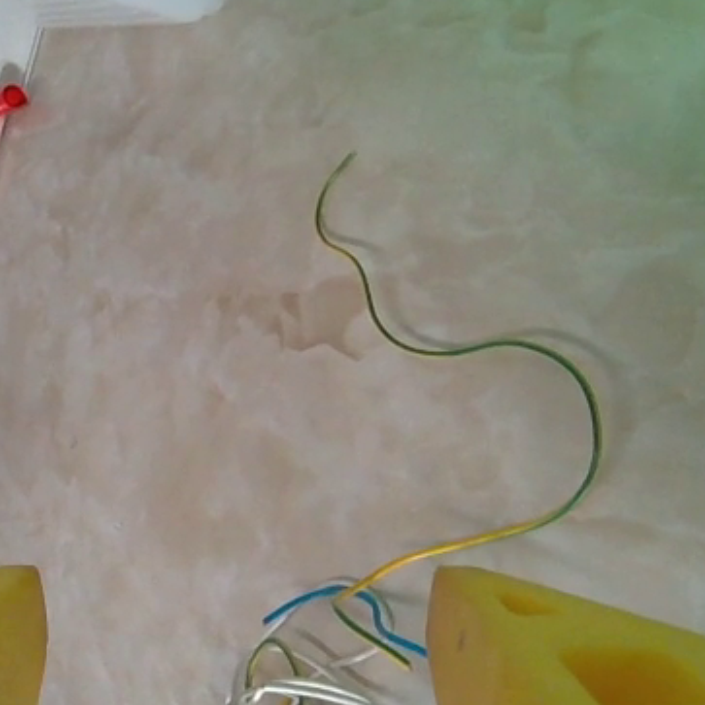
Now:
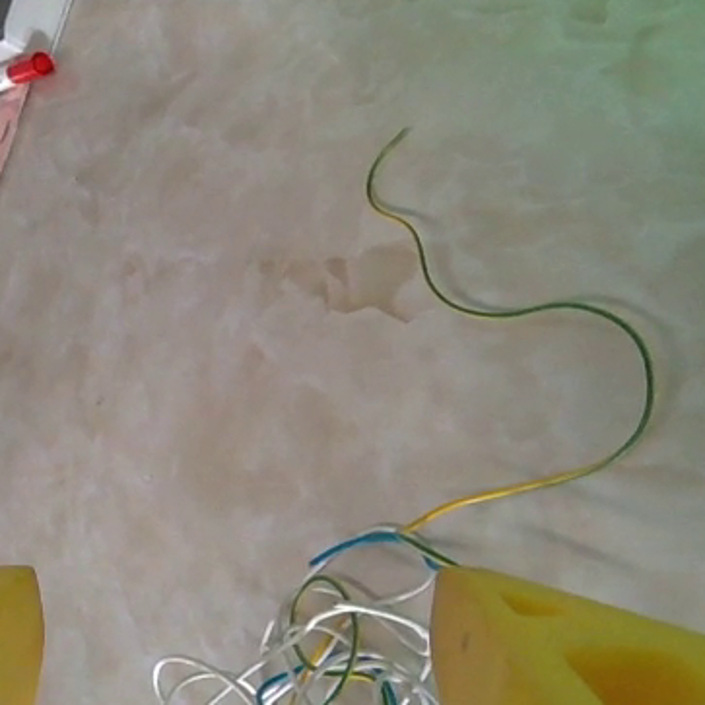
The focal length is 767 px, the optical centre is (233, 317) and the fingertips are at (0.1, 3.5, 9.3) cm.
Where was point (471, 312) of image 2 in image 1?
[417, 351]
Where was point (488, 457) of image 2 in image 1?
[440, 506]
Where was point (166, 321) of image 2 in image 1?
[132, 359]
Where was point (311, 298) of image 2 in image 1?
[267, 335]
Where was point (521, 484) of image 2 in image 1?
[473, 537]
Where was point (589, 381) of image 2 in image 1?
[537, 424]
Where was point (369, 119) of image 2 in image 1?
[318, 143]
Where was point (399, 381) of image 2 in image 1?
[351, 424]
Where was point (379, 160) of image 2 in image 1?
[327, 186]
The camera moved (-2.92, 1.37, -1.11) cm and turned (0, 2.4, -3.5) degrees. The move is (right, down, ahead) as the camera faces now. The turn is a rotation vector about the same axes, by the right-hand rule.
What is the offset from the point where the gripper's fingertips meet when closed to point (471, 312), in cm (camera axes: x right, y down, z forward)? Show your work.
Same point in image 1: (417, 351)
Lens distortion: small
Corrected for the turn = (417, 351) rotated by (0, -2.4, 3.5) degrees = (381, 361)
Disparity in x = 381 − 471 = -90 px
Pixels from centre = 381 − 233 = 148 px
Depth = (focal length × move right − pixels from centre × move ahead) / disparity = (767 × (-2.92) − 148 × (-1.11)) / (-90) = (-2239.64 − (-164.28)) / (-90) = -2075.36 / (-90) = 23.1 cm
Right of the camera = (x − centre x) × depth / focal length = (471 − 233) × 23.1 / 767 = 7.2 cm
Down from the camera = (y − centre y) × depth / focal length = (312 − 317) × 23.1 / 767 = -0.2 cm
From the fingertips = (right, down, depth) − fingertips = (7.2, -0.2, 23.1) − (0.1, 3.5, 9.3) = (7.1, -3.7, 13.8) cm
Between the fingers? no
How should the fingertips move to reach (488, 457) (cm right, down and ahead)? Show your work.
Same point in image 1: (440, 506)
Lens distortion: small
Corrected for the turn = (440, 506) rotated by (0, -2.4, 3.5) degrees = (394, 515)
Disparity in x = 394 − 488 = -94 px
Pixels from centre = 394 − 233 = 161 px
Depth = (focal length × move right − pixels from centre × move ahead) / disparity = (767 × (-2.92) − 161 × (-1.11)) / (-94) = (-2239.64 − (-178.71)) / (-94) = -2060.93 / (-94) = 21.9 cm
Right of the camera = (x − centre x) × depth / focal length = (488 − 233) × 21.9 / 767 = 7.3 cm
Down from the camera = (y − centre y) × depth / focal length = (457 − 317) × 21.9 / 767 = 4.0 cm
From the fingertips = (right, down, depth) − fingertips = (7.3, 4.0, 21.9) − (0.1, 3.5, 9.3) = (7.2, 0.5, 12.6) cm
Between the fingers? no
